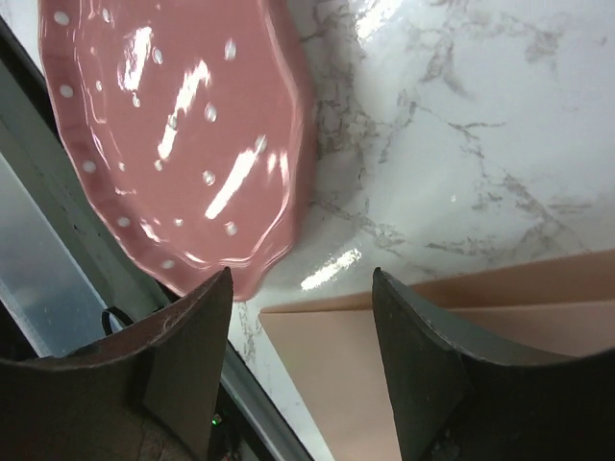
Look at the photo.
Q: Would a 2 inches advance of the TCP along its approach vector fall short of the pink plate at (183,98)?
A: Yes
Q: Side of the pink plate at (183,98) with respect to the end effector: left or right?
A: Left
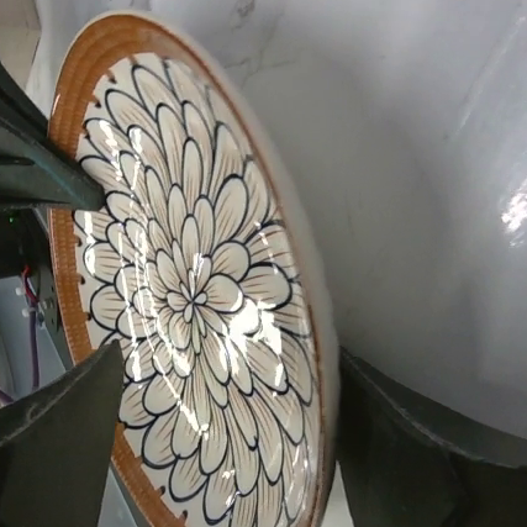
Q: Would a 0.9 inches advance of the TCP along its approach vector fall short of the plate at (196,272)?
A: Yes
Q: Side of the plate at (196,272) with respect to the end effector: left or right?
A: Left
